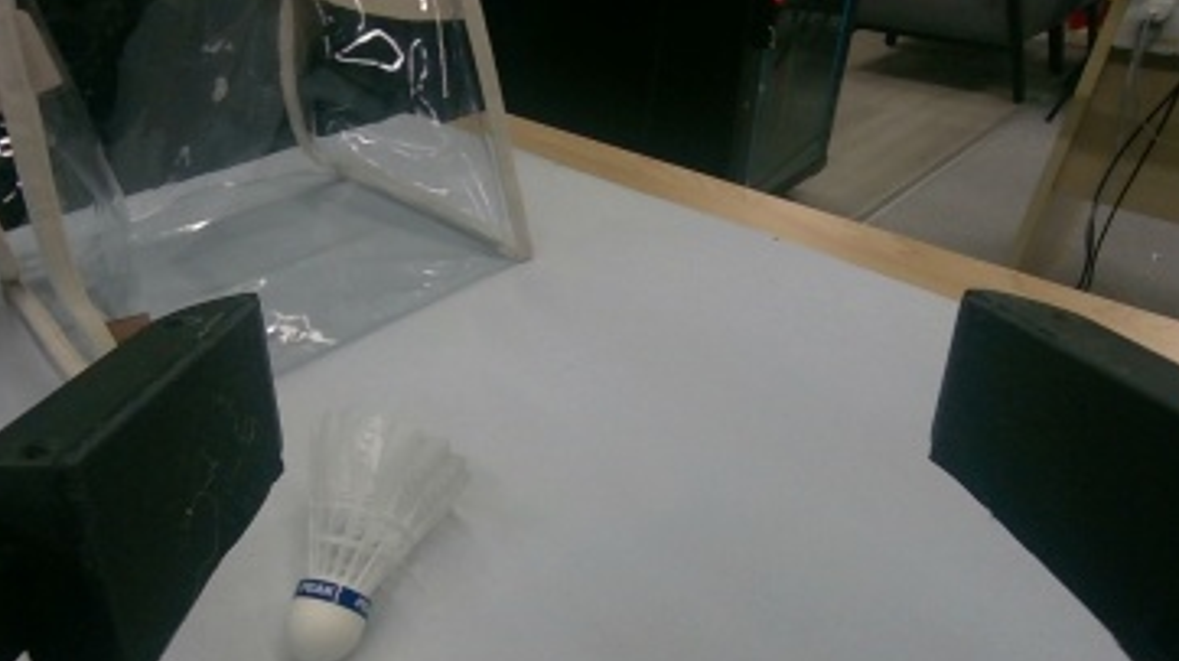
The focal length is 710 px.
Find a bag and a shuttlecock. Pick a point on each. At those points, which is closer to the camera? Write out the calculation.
Bag: at (219, 109), depth ≈ 48.0 cm
Shuttlecock: at (385, 470), depth ≈ 24.5 cm
Depths: 24.5 < 48.0
Answer: shuttlecock
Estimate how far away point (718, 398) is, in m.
0.34
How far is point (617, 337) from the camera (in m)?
0.39
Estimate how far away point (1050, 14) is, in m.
2.89
